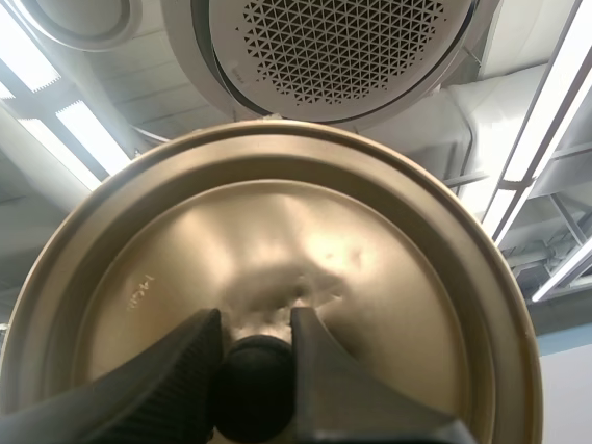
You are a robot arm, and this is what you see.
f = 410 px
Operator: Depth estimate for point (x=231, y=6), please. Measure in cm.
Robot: 104.9cm
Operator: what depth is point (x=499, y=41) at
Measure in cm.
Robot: 175.0cm
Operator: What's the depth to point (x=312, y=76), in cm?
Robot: 128.3cm
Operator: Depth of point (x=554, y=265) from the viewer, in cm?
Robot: 393.6cm
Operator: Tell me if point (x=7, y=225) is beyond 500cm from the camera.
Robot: No
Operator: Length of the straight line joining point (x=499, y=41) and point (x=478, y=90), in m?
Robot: 0.277m
